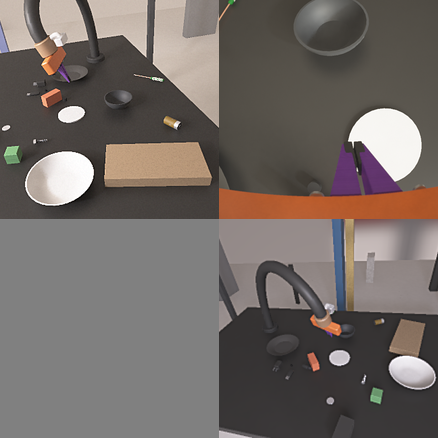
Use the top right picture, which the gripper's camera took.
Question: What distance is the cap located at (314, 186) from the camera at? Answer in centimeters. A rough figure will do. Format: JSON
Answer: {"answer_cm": 22}

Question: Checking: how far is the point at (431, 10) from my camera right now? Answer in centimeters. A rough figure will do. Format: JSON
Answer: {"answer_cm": 25}

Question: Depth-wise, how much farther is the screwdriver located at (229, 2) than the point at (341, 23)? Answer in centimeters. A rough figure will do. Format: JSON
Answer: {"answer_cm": 4}

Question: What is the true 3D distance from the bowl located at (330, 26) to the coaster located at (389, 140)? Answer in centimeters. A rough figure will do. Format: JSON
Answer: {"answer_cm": 18}

